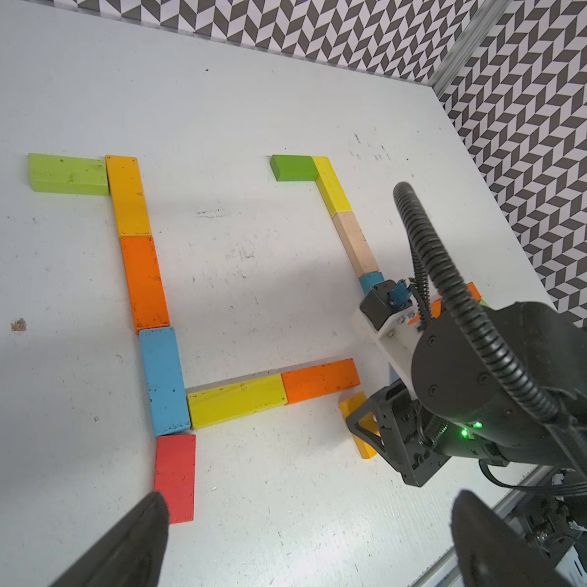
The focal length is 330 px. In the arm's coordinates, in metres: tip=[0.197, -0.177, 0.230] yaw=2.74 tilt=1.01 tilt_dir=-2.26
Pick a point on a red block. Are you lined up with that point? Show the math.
Red block: at (174, 482)
Going straight down, the gripper lands at: (187, 496)
Gap right in the image ≈ -0.012 m
Gap up in the image ≈ 0.009 m
Image right, in the arm's axes = (cos(yaw), sin(yaw)) = (cos(2.74), sin(2.74)) = (-0.920, 0.391)
Image up, in the arm's axes = (-sin(yaw), cos(yaw)) = (-0.391, -0.920)
Move = gap right * image right + gap up * image up = -0.012 * (-0.920, 0.391) + 0.009 * (-0.391, -0.920) = (0.008, -0.013) m
New position = tip + move = (0.197, -0.177) + (0.008, -0.013) = (0.205, -0.190) m
Length of the move = sqrt(0.008^2 + (-0.013)^2) = 0.015 m
Lined up (within 0.02 m)? 0.015 < 0.02, so yes
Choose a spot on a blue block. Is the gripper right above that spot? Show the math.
Blue block: at (158, 339)
Going straight down, the gripper lands at: (187, 496)
Gap right in the image ≈ -0.042 m
Gap up in the image ≈ 0.115 m
Image right, in the arm's axes = (cos(yaw), sin(yaw)) = (cos(2.74), sin(2.74)) = (-0.920, 0.391)
Image up, in the arm's axes = (-sin(yaw), cos(yaw)) = (-0.391, -0.920)
Move = gap right * image right + gap up * image up = -0.042 * (-0.920, 0.391) + 0.115 * (-0.391, -0.920) = (-0.006, -0.122) m
New position = tip + move = (0.197, -0.177) + (-0.006, -0.122) = (0.191, -0.299) m
Length of the move = sqrt((-0.006)^2 + (-0.122)^2) = 0.122 m
Lined up (within 0.02 m)? 0.122 >= 0.02, so no
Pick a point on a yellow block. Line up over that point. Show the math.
Yellow block: at (216, 404)
Going straight down, the gripper lands at: (187, 496)
Gap right in the image ≈ 0.016 m
Gap up in the image ≈ 0.068 m
Image right, in the arm's axes = (cos(yaw), sin(yaw)) = (cos(2.74), sin(2.74)) = (-0.920, 0.391)
Image up, in the arm's axes = (-sin(yaw), cos(yaw)) = (-0.391, -0.920)
Move = gap right * image right + gap up * image up = 0.016 * (-0.920, 0.391) + 0.068 * (-0.391, -0.920) = (-0.041, -0.056) m
New position = tip + move = (0.197, -0.177) + (-0.041, -0.056) = (0.156, -0.233) m
Length of the move = sqrt((-0.041)^2 + (-0.056)^2) = 0.069 m
Already lined up (within 0.02 m)? 0.069 >= 0.02, so no
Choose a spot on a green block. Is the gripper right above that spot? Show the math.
Green block: at (60, 174)
Going straight down, the gripper lands at: (187, 496)
Gap right in the image ≈ -0.153 m
Gap up in the image ≈ 0.250 m
Image right, in the arm's axes = (cos(yaw), sin(yaw)) = (cos(2.74), sin(2.74)) = (-0.920, 0.391)
Image up, in the arm's axes = (-sin(yaw), cos(yaw)) = (-0.391, -0.920)
Move = gap right * image right + gap up * image up = -0.153 * (-0.920, 0.391) + 0.250 * (-0.391, -0.920) = (0.043, -0.290) m
New position = tip + move = (0.197, -0.177) + (0.043, -0.290) = (0.240, -0.467) m
Length of the move = sqrt(0.043^2 + (-0.290)^2) = 0.293 m
Lined up (within 0.02 m)? 0.293 >= 0.02, so no
